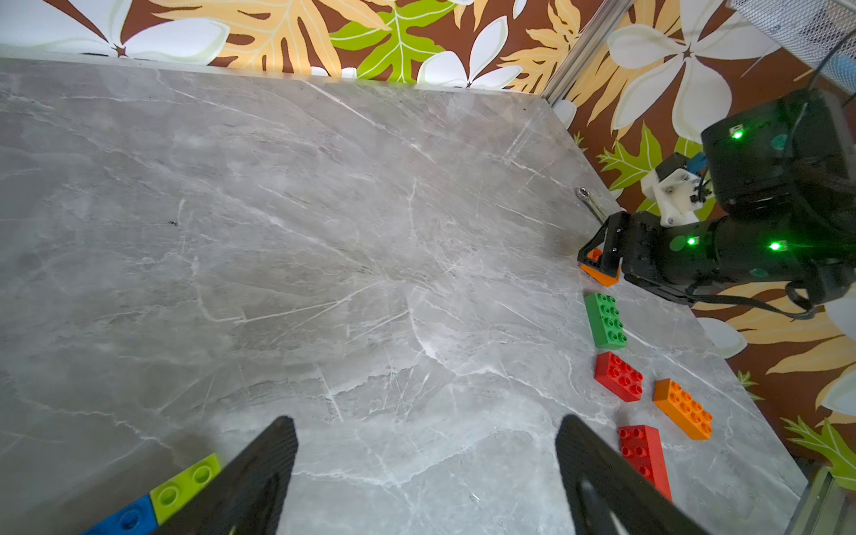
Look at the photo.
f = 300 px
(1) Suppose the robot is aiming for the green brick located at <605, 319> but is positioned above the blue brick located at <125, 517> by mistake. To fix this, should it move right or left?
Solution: right
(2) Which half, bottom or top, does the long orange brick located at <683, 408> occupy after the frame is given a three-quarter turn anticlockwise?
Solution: bottom
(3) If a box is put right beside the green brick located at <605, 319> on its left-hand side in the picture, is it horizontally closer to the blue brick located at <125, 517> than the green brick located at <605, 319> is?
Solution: yes
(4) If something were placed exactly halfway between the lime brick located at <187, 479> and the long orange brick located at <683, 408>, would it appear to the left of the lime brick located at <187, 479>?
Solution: no
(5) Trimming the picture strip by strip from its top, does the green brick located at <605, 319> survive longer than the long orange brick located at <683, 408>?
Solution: no
